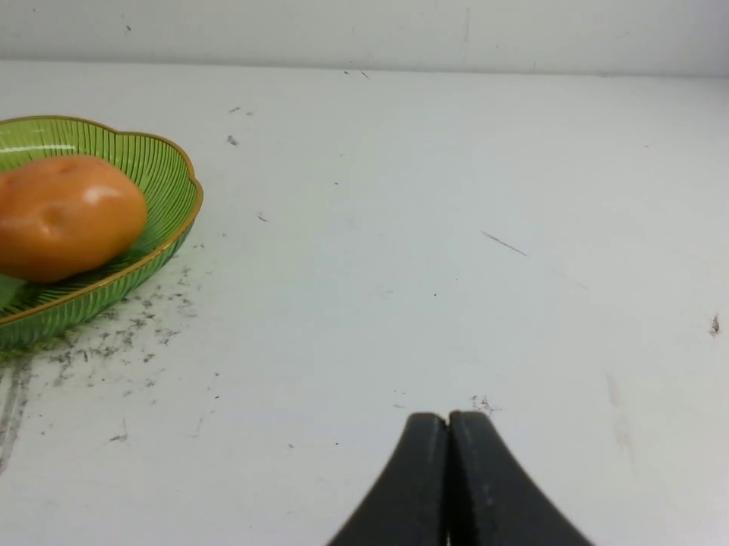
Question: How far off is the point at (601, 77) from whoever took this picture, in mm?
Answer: 738 millimeters, roughly.

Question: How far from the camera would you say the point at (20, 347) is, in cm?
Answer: That's 36.1 centimeters.

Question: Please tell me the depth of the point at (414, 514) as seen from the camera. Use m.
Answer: It's roughly 0.082 meters from the lens.

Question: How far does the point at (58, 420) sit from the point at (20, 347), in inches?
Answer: Roughly 2.4 inches in a straight line.

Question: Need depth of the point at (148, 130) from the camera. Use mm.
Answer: The point at (148, 130) sits about 594 millimeters away.

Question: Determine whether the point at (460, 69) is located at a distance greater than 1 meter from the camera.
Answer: No.

